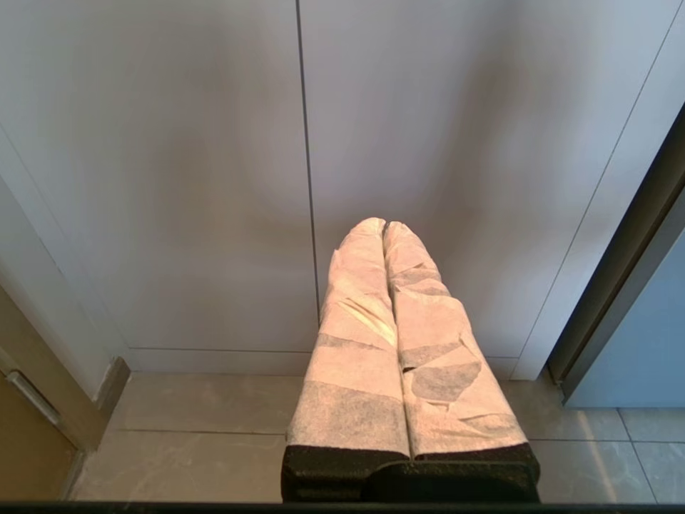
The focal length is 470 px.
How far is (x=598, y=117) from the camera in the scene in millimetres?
672

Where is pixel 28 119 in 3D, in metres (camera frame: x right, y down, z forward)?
(-0.449, -0.196, 0.672)

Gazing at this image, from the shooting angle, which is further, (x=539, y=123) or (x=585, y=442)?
(x=585, y=442)

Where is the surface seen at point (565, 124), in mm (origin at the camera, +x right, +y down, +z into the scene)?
(316, -190, 680)

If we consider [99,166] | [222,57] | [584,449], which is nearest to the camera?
[222,57]

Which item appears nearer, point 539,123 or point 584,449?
point 539,123

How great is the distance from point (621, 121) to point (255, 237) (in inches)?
23.48

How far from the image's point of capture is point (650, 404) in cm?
107.4

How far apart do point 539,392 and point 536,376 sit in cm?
3.9

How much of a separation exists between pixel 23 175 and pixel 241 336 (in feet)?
1.684

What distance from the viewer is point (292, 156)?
0.725 metres

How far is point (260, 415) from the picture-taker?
1.088 meters

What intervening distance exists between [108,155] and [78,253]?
238 millimetres

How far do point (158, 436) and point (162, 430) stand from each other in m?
0.015

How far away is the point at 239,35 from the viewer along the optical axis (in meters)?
0.597

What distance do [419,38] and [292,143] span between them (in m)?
0.230

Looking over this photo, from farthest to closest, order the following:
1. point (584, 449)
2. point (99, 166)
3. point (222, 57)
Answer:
point (584, 449) > point (99, 166) > point (222, 57)

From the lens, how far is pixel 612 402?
107.1 centimetres

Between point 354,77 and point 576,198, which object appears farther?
point 576,198

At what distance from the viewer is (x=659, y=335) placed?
0.889m

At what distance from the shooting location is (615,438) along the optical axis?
1.061 meters

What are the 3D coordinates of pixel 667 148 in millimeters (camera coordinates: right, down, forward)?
(502, -169, 738)

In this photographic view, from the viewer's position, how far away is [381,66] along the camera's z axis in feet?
2.046
